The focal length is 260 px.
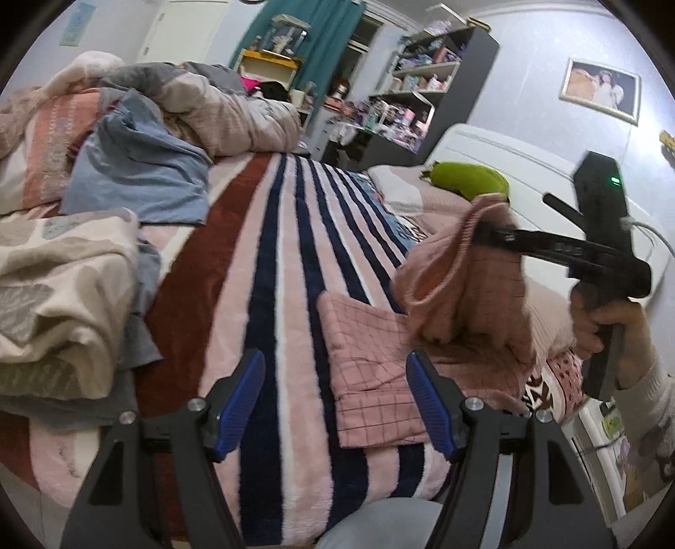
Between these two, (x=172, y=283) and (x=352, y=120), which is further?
(x=352, y=120)

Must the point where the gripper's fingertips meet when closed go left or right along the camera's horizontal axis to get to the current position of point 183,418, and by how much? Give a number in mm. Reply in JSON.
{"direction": "left", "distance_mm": 49}

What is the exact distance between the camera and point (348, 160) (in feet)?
7.041

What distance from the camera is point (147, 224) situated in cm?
30.6

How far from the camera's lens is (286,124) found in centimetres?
97.9

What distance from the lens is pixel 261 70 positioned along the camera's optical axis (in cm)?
195.3

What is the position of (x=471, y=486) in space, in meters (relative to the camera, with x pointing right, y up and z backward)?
(0.033, -0.049, -0.042)

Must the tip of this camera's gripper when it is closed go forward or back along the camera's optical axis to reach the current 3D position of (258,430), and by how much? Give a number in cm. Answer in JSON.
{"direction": "forward", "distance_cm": 3.8}

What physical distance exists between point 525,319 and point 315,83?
3.011m

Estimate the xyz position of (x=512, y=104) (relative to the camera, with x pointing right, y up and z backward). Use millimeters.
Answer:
(1092, 1108, -1010)

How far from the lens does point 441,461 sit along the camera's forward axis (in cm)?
20.3

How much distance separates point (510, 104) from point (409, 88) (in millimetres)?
1092

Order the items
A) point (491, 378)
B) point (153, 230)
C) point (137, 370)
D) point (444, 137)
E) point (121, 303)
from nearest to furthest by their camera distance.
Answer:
point (121, 303)
point (137, 370)
point (491, 378)
point (153, 230)
point (444, 137)

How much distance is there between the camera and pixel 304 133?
8.627 ft

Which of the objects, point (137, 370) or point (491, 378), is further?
point (491, 378)

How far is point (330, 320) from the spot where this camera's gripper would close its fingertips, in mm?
141

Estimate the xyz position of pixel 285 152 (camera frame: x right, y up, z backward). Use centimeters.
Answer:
(-24.3, 64.9, -114.2)

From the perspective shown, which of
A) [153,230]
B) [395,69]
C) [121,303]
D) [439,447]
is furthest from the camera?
[395,69]

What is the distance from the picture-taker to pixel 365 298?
387 millimetres

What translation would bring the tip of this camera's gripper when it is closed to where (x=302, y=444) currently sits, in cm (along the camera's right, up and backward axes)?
(-2.5, -8.9, -4.3)

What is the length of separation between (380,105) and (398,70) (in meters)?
0.531

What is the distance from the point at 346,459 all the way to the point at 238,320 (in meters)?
0.169

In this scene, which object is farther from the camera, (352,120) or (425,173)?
(352,120)

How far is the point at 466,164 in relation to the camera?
37.43 inches

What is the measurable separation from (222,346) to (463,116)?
6.442 ft

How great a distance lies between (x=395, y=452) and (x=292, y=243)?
35.9cm

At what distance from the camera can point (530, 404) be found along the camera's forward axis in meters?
0.319
